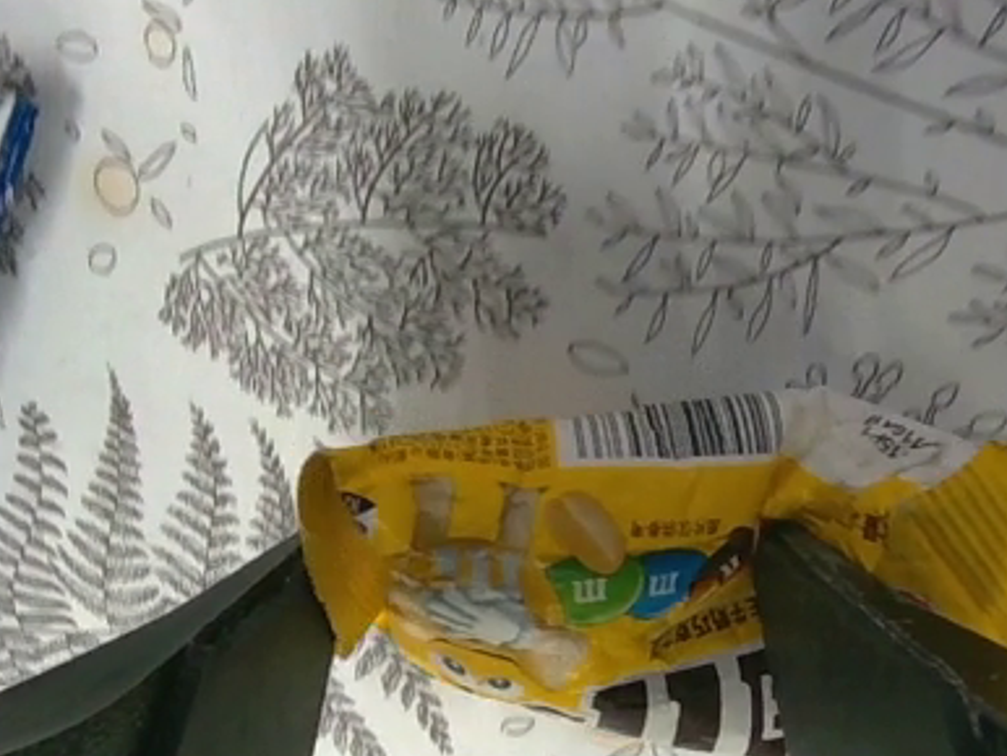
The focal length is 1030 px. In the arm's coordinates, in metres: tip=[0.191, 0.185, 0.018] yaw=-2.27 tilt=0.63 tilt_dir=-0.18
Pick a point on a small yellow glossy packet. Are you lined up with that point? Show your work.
Small yellow glossy packet: pixel (546, 509)
Where the gripper would land, going straight down: (550, 553)
Offset right in the picture ≈ 0.006 m
Offset up in the picture ≈ 0.015 m
Picture right, in the arm's axes = (cos(yaw), sin(yaw)) = (cos(-2.27), sin(-2.27)) = (-0.644, -0.765)
Picture up, in the arm's axes = (-sin(yaw), cos(yaw)) = (0.765, -0.644)
Move = offset right · picture right + offset up · picture up = 0.006 · (-0.644, -0.765) + 0.015 · (0.765, -0.644) = (0.008, -0.014) m
Goal = tip + move = (0.191, 0.185) + (0.008, -0.014) = (0.199, 0.171) m
Length of the move = √(0.008² + (-0.014)²) = 0.016 m
Lined up (within 0.02 m)? 0.016 < 0.02, so yes
